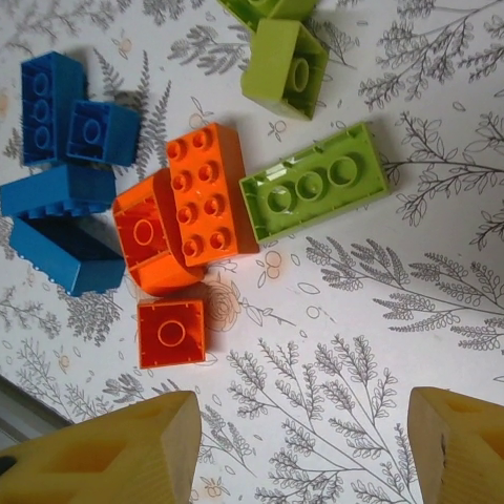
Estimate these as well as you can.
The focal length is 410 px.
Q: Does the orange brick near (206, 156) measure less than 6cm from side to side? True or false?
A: true
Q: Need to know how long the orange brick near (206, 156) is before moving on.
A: 6.1cm
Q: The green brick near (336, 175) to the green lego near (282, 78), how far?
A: 4.5cm
